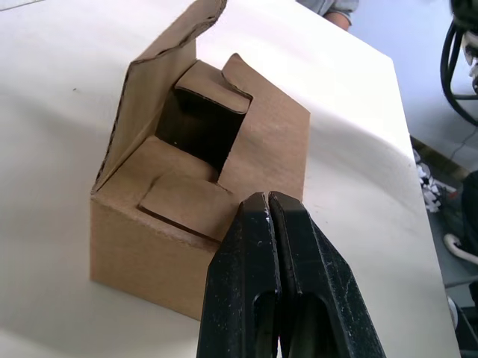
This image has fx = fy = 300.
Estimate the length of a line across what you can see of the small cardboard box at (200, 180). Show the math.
Actual span ≈ 12.5 cm
Edge pixels: (164, 305), (237, 55)
Apparent span = √((237 − 164)² + (305 − 55)²) = 260 px
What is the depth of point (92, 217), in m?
0.088
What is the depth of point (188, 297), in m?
0.107
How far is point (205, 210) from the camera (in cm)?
9.2
